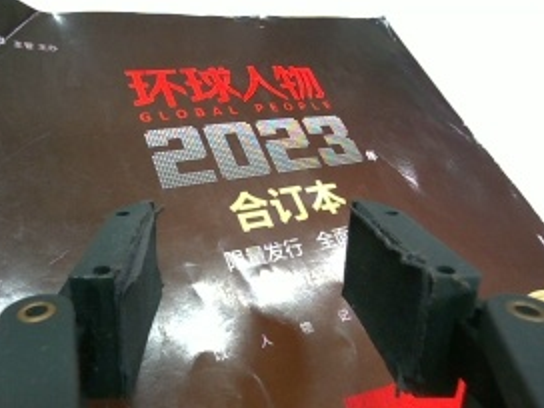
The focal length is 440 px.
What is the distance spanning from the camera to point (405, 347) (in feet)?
0.261

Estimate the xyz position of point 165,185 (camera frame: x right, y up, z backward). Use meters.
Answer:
(-0.032, 0.006, -0.126)

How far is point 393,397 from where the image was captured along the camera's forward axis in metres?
0.116

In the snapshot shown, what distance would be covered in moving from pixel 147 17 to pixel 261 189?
0.085m

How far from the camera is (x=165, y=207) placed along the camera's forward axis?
0.122 m

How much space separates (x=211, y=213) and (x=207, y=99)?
0.154 feet

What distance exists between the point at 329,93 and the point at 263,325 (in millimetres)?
103

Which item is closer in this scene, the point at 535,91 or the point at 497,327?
the point at 497,327

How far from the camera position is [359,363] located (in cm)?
11.8

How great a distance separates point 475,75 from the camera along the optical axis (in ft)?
0.782

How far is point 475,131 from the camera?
0.672 feet

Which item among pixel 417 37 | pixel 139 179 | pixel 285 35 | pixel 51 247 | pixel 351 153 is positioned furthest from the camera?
pixel 417 37

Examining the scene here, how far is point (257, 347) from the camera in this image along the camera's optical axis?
11.0 cm

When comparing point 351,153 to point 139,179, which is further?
point 351,153

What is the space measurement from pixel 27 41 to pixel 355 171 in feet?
0.393

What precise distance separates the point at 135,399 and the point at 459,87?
0.673 ft

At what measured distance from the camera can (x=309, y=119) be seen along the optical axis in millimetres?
165

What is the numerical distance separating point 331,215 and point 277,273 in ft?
0.100

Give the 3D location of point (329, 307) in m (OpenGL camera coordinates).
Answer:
(0.016, -0.029, -0.124)

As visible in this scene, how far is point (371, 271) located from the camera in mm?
91

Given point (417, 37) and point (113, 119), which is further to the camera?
point (417, 37)

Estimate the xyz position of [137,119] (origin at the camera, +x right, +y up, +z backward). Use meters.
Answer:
(-0.043, 0.027, -0.135)

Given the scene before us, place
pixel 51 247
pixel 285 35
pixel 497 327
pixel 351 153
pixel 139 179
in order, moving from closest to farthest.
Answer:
pixel 497 327 → pixel 51 247 → pixel 139 179 → pixel 351 153 → pixel 285 35
